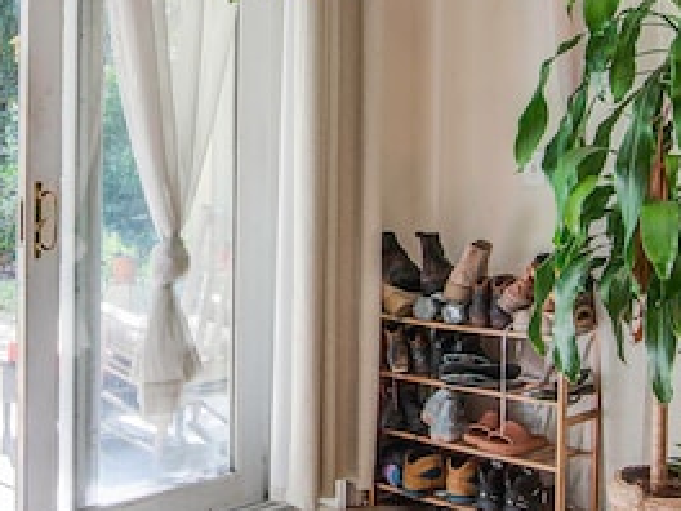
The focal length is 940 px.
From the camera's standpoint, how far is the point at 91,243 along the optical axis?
2.65 metres

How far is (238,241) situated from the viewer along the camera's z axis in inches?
123

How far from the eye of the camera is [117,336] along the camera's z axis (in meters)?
2.73

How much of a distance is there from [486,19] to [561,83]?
45 centimetres

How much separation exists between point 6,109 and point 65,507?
116 inches

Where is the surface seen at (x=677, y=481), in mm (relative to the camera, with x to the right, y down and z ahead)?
(854, 577, 2628)

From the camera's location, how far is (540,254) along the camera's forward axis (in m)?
3.24

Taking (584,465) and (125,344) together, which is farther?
(584,465)

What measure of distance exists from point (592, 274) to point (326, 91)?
102 cm

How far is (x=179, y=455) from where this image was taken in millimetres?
2986

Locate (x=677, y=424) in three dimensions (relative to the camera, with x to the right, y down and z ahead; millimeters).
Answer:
(966, 487, 2959)

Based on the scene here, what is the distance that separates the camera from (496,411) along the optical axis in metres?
3.31

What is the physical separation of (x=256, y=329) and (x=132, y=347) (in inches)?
21.5

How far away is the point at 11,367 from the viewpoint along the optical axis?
3.92m

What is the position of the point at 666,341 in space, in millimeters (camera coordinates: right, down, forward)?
(742, 194, 2326)

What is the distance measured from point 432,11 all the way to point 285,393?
1.50m

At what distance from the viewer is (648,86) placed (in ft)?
7.67

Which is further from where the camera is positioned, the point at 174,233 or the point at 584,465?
the point at 584,465

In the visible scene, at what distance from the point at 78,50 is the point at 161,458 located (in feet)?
4.21

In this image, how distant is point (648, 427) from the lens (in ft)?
9.85

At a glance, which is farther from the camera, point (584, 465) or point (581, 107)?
point (584, 465)
